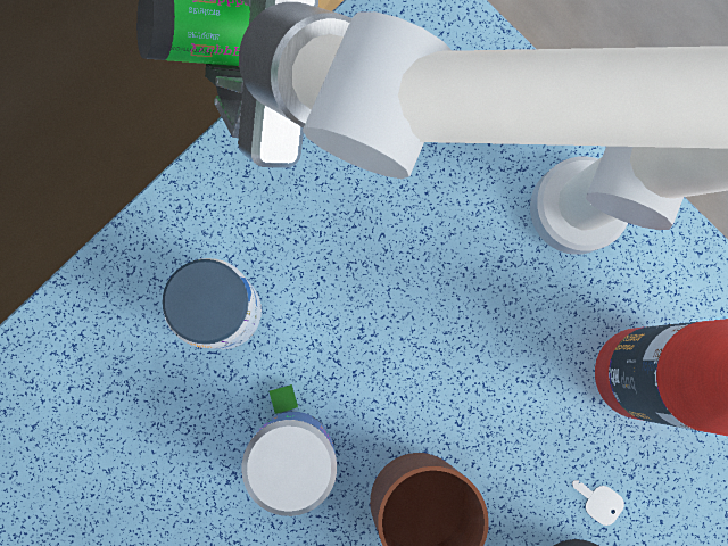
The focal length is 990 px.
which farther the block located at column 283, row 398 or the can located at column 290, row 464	The block
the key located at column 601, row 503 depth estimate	31.8 inches
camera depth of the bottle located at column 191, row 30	27.8 inches
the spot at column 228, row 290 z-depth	26.6 inches
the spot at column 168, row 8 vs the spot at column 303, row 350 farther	The spot at column 303, row 350
